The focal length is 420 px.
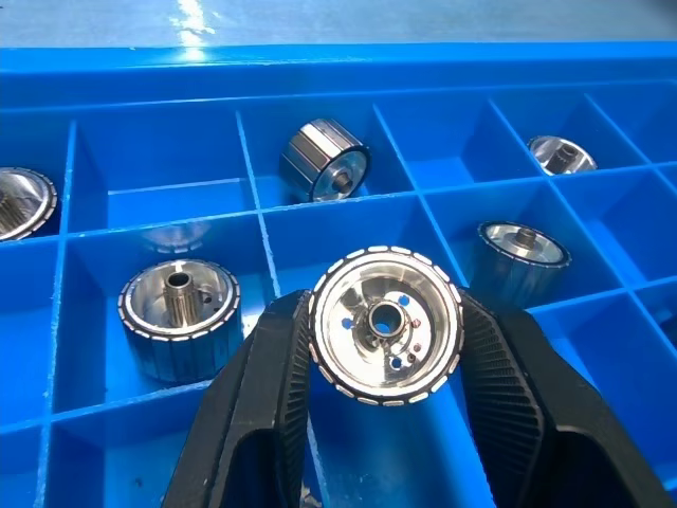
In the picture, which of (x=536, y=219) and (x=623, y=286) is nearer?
(x=623, y=286)

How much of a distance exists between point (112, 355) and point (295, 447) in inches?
3.53

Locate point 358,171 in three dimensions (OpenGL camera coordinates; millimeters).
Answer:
(10, 31, -158)

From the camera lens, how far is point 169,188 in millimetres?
163

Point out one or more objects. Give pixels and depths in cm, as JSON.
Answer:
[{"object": "roller", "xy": [385, 325], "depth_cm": 9.7}]

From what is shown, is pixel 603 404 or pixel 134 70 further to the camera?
pixel 134 70

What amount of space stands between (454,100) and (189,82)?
0.347 feet

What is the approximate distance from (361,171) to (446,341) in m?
0.086

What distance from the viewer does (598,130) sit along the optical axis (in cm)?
19.1

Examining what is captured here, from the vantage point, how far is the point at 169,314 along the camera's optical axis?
0.388ft

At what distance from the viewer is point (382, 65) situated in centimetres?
15.4

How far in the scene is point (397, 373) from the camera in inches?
3.56

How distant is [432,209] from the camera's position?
152 mm

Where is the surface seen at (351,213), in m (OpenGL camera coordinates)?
(0.007, 0.014, -0.142)

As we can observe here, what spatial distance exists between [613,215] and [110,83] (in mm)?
209

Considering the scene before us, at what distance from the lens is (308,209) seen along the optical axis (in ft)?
0.441

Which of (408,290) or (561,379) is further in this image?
(408,290)

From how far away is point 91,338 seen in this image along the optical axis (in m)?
0.122
